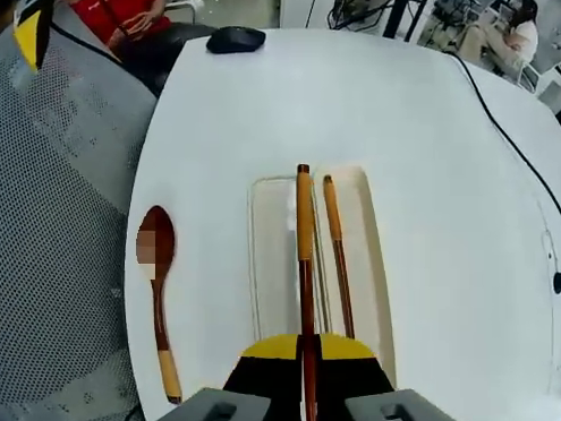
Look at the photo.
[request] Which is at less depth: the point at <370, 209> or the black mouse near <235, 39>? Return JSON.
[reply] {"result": "point at <370, 209>"}
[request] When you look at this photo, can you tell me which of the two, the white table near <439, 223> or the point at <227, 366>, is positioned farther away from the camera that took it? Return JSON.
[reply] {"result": "white table near <439, 223>"}
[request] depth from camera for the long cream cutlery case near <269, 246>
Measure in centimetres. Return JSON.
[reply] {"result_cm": 20.9}
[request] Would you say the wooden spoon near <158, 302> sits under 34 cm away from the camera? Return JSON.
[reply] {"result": true}
